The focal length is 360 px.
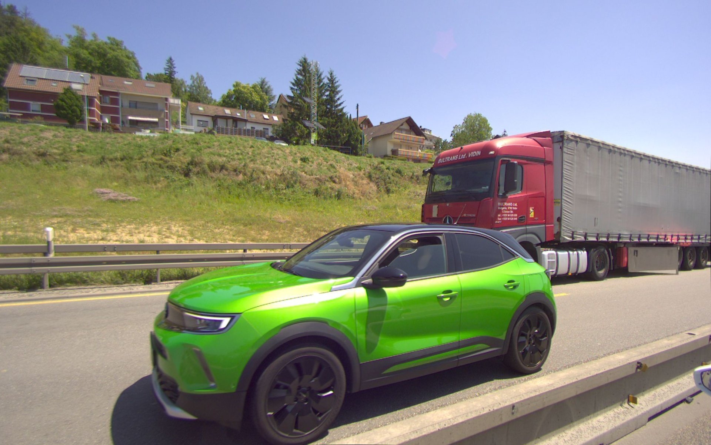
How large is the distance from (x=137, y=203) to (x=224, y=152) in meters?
12.1

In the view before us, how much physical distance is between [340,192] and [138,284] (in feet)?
82.9

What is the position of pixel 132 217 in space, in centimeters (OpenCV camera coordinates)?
(-1146, -35, 1845)

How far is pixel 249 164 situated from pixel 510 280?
31.2 meters

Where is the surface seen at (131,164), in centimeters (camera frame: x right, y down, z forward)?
(-1919, -489, 3085)

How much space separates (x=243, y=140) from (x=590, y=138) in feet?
103

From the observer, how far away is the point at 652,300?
751 centimetres

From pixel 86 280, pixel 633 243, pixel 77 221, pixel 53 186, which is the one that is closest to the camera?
pixel 86 280

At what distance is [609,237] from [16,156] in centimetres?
4051

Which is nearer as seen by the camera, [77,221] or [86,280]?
[86,280]

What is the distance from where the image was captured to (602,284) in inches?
375

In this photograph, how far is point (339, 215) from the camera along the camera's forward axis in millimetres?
25967

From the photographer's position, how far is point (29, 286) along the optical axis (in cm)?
724

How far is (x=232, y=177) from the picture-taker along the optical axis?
29.8m

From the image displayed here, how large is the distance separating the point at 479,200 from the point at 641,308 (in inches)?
153

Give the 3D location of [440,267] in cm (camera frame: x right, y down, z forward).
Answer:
(76, 37, 335)

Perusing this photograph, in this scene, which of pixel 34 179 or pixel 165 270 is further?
pixel 34 179

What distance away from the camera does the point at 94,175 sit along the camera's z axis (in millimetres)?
27464

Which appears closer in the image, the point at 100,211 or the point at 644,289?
the point at 644,289

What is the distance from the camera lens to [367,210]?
27696 mm

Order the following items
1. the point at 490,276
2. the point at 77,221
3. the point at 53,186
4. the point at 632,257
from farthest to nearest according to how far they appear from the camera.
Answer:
the point at 53,186
the point at 77,221
the point at 632,257
the point at 490,276

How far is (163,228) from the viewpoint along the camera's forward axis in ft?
53.8

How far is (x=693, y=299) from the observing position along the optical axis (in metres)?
7.62
